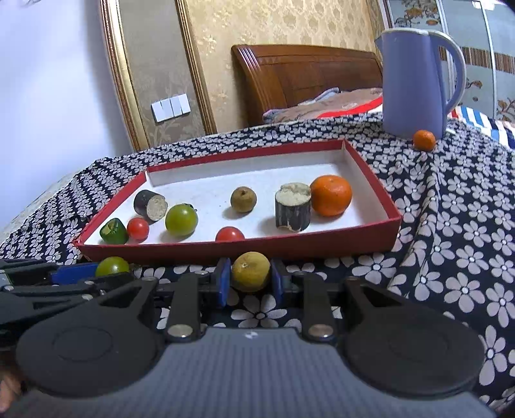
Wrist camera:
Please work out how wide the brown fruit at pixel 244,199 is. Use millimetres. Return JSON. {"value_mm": 28}
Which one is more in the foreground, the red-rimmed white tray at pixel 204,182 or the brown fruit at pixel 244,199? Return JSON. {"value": "brown fruit"}
